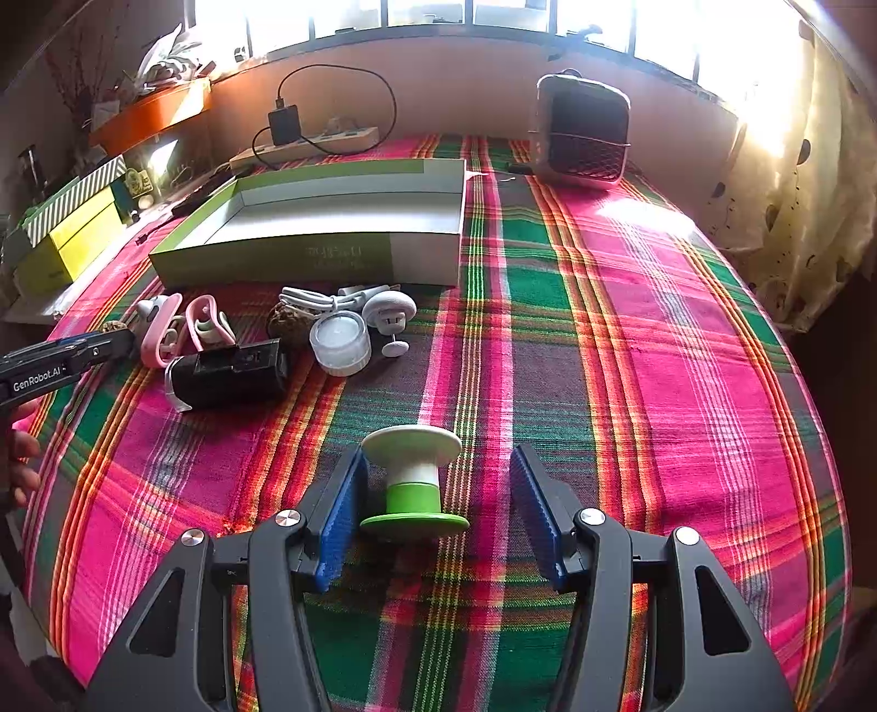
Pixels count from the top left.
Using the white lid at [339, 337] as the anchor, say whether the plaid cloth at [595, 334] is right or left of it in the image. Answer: Right.
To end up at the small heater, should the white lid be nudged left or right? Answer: Right.
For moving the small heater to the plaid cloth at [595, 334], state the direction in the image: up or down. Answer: Down.
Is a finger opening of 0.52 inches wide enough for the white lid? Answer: No.
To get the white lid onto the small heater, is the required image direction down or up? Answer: Up.
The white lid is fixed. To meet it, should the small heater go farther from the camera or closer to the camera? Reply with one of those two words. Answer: Closer.
